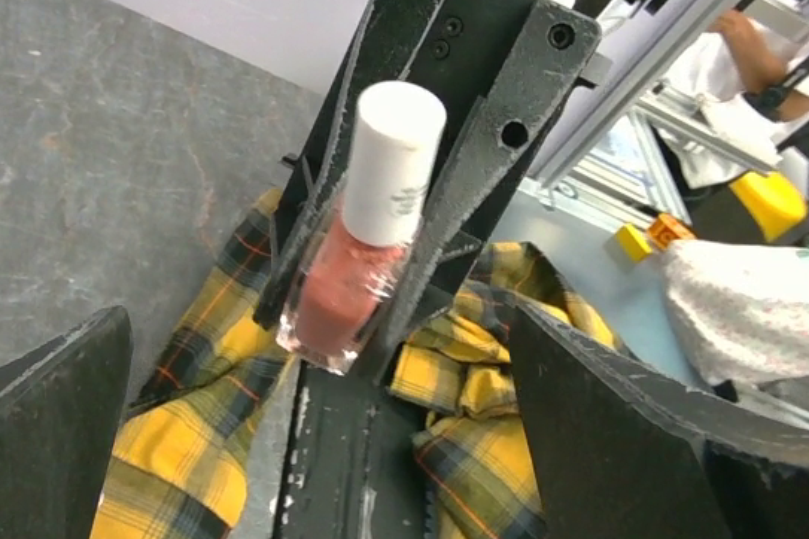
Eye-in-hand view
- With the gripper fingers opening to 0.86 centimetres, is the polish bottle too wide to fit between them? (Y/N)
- Y
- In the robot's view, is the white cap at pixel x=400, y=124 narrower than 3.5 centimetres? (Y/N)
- Y
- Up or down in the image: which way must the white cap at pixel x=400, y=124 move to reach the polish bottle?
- down
